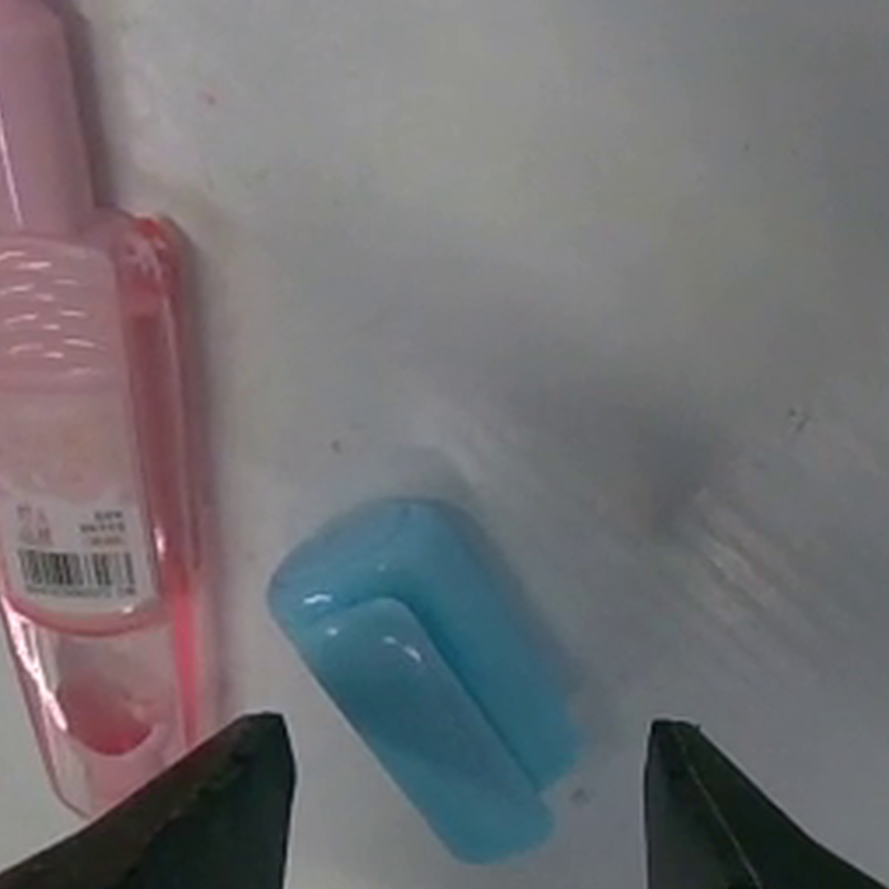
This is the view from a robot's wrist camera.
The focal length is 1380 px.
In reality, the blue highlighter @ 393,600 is 2.4 cm wide.
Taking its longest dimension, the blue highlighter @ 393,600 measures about 4.6 cm.
